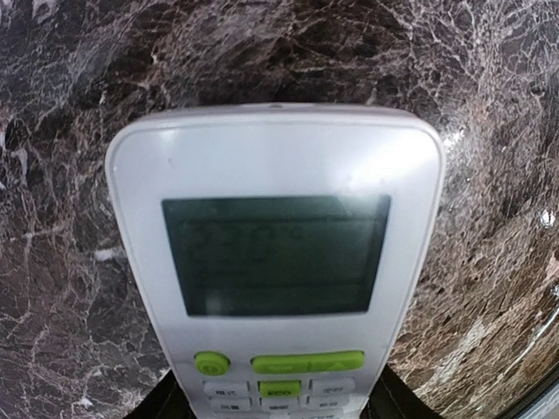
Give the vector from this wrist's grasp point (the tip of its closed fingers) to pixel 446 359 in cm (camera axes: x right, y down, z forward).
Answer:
(7.6, 1.3, 1.6)

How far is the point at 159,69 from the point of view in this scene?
0.215 ft

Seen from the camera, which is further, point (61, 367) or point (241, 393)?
point (61, 367)

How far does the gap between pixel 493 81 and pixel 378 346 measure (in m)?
0.085

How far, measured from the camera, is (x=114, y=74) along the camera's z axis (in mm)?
65

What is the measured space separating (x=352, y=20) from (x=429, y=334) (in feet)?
0.369

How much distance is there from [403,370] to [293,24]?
0.132 meters

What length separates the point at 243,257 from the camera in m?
0.050

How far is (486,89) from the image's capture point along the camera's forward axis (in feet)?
0.232

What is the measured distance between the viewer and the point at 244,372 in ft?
0.207

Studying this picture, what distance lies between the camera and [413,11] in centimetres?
6.3

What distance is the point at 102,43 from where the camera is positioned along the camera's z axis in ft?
0.202

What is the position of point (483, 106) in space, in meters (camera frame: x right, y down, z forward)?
(0.065, -0.032, 0.073)

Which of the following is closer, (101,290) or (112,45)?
(112,45)

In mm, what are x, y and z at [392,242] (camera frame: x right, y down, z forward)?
(21, 5, 50)

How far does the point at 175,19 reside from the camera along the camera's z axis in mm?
62

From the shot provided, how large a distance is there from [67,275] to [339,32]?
110 millimetres

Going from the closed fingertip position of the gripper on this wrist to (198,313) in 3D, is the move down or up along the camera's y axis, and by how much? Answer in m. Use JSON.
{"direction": "up", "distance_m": 0.034}

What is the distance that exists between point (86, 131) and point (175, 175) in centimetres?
4.6

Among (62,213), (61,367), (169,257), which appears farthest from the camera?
(61,367)

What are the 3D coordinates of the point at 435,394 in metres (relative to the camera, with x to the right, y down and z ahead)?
(0.083, 0.094, 0.118)

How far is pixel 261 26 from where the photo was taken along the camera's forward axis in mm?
64

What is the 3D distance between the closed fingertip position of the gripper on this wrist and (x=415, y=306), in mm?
52

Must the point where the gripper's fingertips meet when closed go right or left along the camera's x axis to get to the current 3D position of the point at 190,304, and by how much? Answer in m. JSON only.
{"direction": "left", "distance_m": 0.018}

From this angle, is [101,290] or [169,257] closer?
[169,257]

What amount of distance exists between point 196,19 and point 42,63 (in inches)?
1.86

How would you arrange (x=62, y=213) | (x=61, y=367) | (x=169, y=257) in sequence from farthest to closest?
(x=61, y=367) → (x=62, y=213) → (x=169, y=257)
